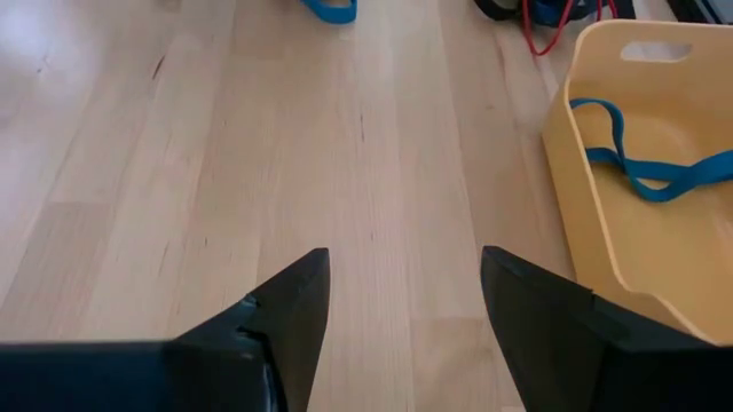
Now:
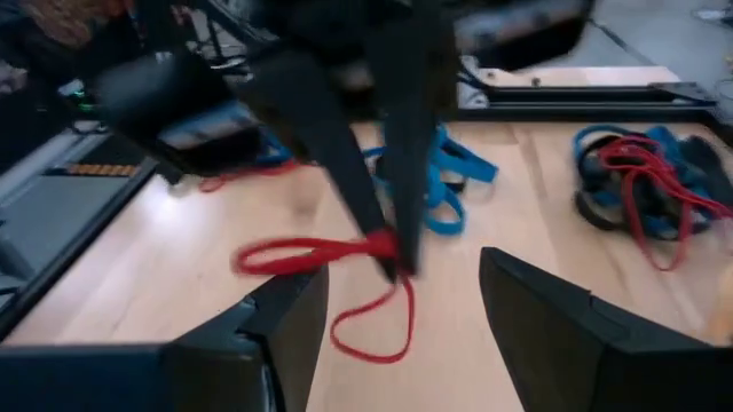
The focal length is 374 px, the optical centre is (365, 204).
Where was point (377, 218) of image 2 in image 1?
moved
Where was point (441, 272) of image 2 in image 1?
[328, 61]
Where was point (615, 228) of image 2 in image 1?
[506, 18]
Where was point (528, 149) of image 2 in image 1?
out of view
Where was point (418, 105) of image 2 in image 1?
moved
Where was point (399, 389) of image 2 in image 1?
[280, 166]
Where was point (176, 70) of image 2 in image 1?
moved
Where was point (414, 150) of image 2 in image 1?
moved
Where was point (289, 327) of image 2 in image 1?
on the gripper
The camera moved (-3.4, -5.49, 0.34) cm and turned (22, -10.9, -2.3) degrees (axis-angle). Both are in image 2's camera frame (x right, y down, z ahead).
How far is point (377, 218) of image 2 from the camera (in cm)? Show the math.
In image 1: it moved, so can't triangulate
Estimated depth ≈ 11.9 cm
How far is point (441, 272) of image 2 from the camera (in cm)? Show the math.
In image 1: (328, 61)
Lens distortion: small
With the camera's turn undone = (328, 61) rotated by (-22, 10.9, 2.3) degrees = (403, 211)
Parallax in y = 211 − 272 = -61 px
Pixels from centre = 211 − 204 = 7 px
Depth = (focal length × move down − pixels from centre × move ahead) / parallax = (374 × (-5.49) − 7 × 0.34) / (-61) = (-2053.26 − 2.38) / (-61) = -2055.64 / (-61) = 33.7 cm
